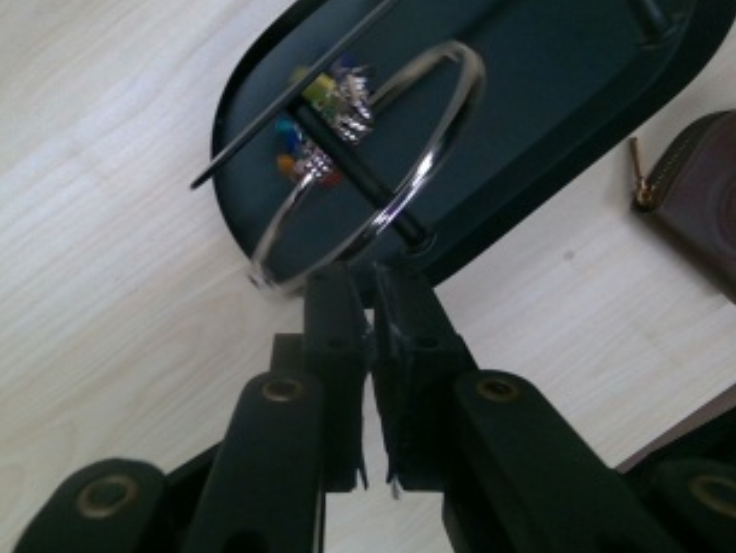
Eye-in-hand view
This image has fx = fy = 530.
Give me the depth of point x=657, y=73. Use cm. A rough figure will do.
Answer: approx. 31 cm
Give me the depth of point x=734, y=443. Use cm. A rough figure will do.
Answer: approx. 45 cm
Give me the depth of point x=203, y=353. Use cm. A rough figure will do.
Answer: approx. 29 cm
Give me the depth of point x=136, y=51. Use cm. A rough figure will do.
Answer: approx. 25 cm
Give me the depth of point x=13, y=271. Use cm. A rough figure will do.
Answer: approx. 26 cm
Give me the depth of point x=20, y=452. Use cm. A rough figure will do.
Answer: approx. 28 cm
